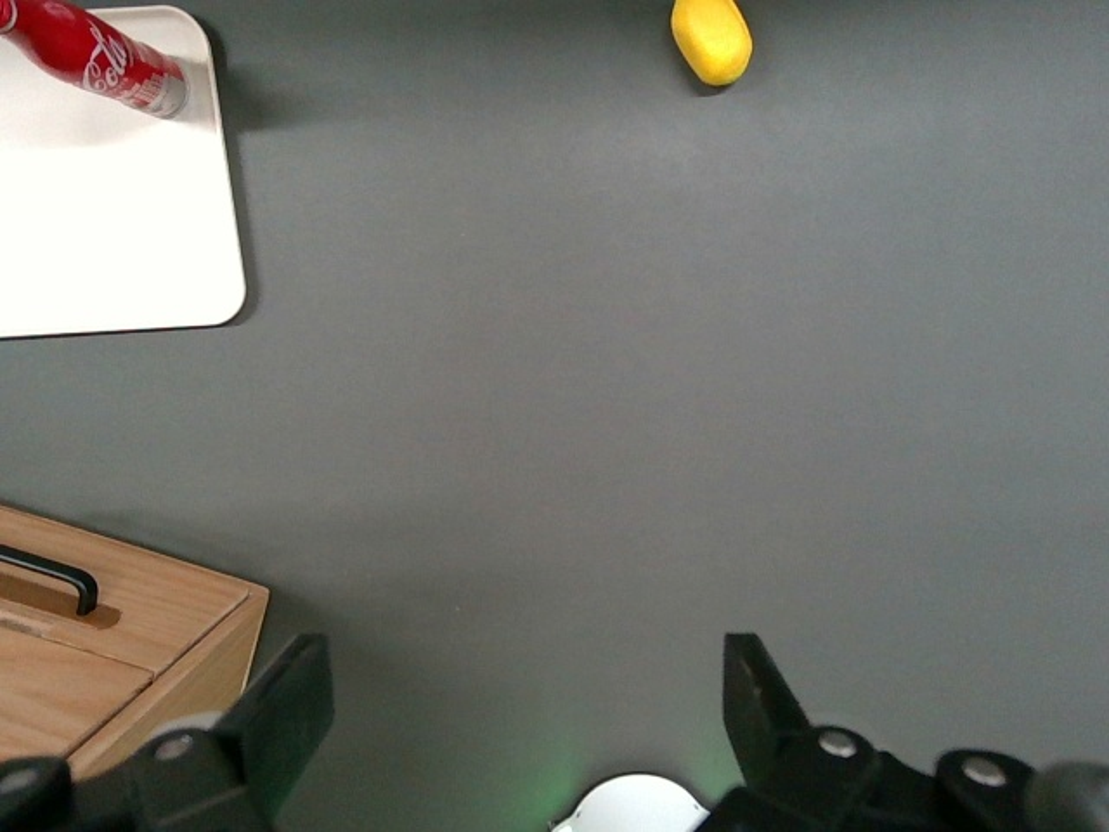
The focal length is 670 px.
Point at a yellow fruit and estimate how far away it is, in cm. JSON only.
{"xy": [711, 26], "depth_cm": 53.5}
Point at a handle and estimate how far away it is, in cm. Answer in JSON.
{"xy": [78, 579], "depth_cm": 53.7}
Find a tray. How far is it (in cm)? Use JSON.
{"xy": [116, 207], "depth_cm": 59.8}
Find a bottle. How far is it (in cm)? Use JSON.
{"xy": [82, 51], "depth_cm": 46.9}
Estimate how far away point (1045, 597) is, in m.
0.682
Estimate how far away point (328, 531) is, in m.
0.660
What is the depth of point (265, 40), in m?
0.573
